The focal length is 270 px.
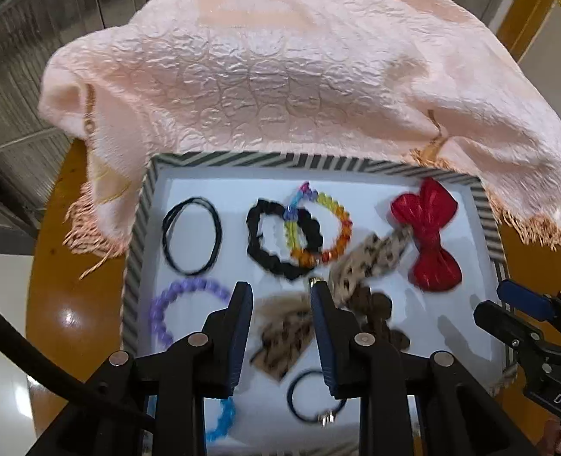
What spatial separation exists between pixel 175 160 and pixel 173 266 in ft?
0.275

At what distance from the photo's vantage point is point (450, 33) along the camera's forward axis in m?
0.221

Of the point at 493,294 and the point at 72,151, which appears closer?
the point at 493,294

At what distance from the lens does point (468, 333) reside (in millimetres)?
197

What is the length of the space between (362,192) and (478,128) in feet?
0.565

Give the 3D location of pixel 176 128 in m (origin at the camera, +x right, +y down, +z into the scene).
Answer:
(-0.098, -0.093, 0.223)

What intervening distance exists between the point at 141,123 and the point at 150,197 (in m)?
0.064

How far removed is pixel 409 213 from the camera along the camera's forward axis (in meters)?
0.212

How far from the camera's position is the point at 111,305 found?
17.9cm

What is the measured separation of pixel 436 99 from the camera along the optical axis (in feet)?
0.731

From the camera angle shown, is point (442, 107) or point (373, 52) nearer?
point (373, 52)

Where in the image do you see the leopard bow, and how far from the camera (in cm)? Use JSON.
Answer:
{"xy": [283, 337], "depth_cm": 16.1}

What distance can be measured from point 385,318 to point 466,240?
15.2cm

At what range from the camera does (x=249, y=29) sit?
0.158m

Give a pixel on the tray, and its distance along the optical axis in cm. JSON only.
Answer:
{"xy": [484, 208], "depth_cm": 22.2}

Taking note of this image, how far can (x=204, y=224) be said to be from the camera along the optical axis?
20.8 cm

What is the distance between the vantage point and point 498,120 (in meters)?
0.200

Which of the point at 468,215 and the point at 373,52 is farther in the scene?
the point at 468,215

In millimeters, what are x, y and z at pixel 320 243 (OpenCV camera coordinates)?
(31, 12, 203)
